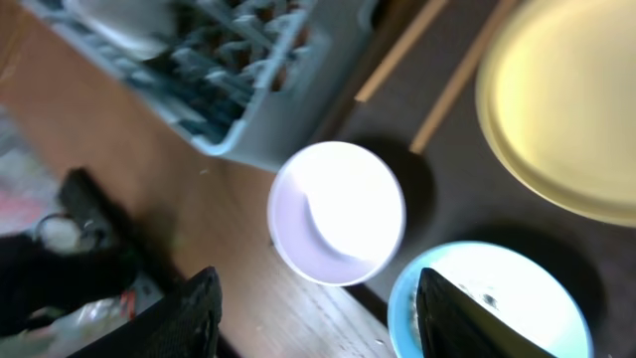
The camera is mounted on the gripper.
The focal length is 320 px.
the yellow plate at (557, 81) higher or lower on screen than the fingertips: higher
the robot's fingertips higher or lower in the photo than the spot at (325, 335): higher
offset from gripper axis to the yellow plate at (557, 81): 185 mm right, 37 mm up
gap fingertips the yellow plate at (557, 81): 263 mm
